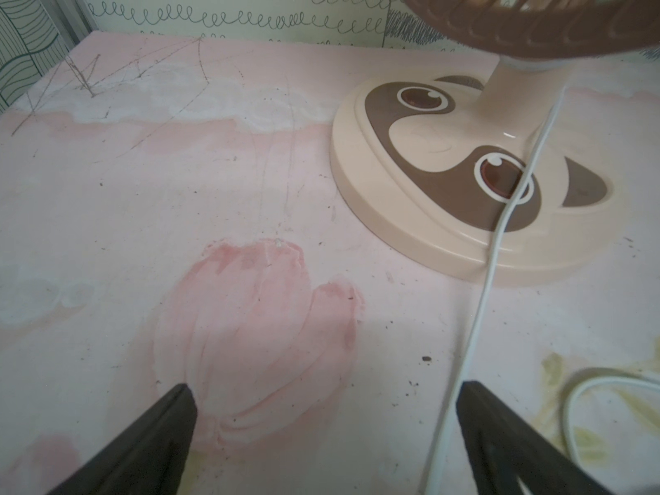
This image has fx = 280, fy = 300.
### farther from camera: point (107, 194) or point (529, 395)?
Point (107, 194).

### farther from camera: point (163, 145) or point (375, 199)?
Point (163, 145).

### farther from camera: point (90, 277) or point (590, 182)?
Point (590, 182).

